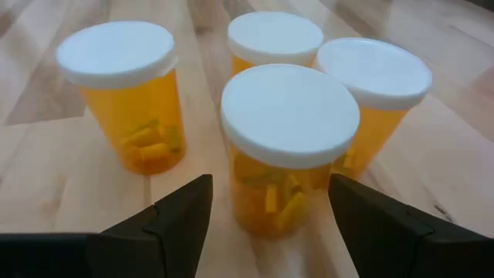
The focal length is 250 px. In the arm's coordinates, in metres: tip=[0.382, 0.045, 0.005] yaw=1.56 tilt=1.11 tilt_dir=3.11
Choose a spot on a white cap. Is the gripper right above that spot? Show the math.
White cap: pixel (290, 115)
Spot straight below the gripper: (272, 183)
Error right in the image: about 0.000 m
Error up in the image: about -0.003 m
Image right, in the arm's axes = (cos(yaw), sin(yaw)) = (cos(1.56), sin(1.56)) = (0.011, 1.000)
Image up, in the arm's axes = (-sin(yaw), cos(yaw)) = (-1.000, 0.011)
Move = error right * image right + error up * image up = 0.000 * (0.011, 1.000) + (-0.003) * (-1.000, 0.011) = (0.003, 0.000) m
Target = tip + move = (0.382, 0.045) + (0.003, 0.000) = (0.385, 0.045) m
Length of the move = sqrt(0.003^2 + 0.000^2) = 0.003 m
Lined up (within 0.02 m)? 0.003 < 0.02, so yes
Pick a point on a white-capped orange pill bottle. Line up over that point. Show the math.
White-capped orange pill bottle: pixel (117, 58)
Spot straight below the gripper: (272, 183)
Error right in the image: about -0.063 m
Error up in the image: about 0.025 m
Image right, in the arm's axes = (cos(yaw), sin(yaw)) = (cos(1.56), sin(1.56)) = (0.011, 1.000)
Image up, in the arm's axes = (-sin(yaw), cos(yaw)) = (-1.000, 0.011)
Move = error right * image right + error up * image up = -0.063 * (0.011, 1.000) + 0.025 * (-1.000, 0.011) = (-0.026, -0.063) m
Target = tip + move = (0.382, 0.045) + (-0.026, -0.063) = (0.356, -0.018) m
Length of the move = sqrt((-0.026)^2 + (-0.063)^2) = 0.068 m
Lined up already (within 0.02 m)? 0.068 >= 0.02, so no
